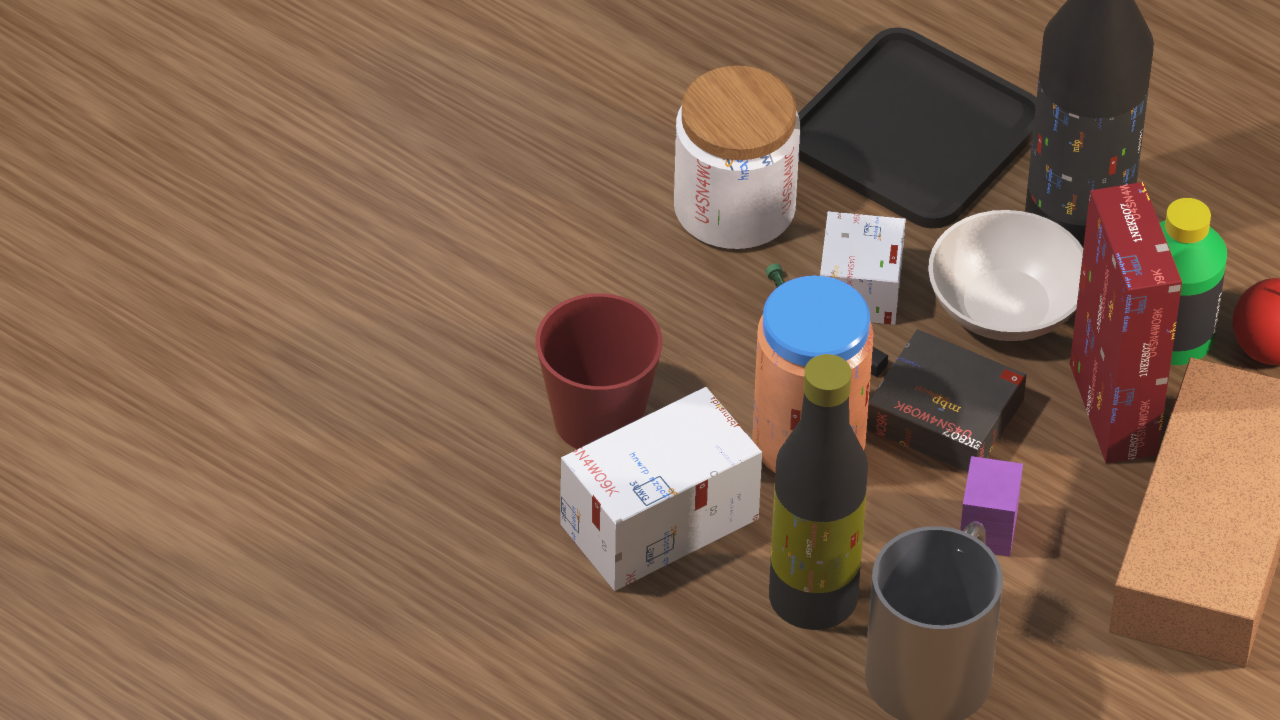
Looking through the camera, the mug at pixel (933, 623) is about 3.60 m away.
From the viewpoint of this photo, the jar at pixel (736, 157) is 3.75 m away.
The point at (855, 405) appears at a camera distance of 3.63 m.
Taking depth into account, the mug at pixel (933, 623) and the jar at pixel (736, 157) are 0.37 m apart.
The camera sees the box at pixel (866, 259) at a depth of 3.76 m.
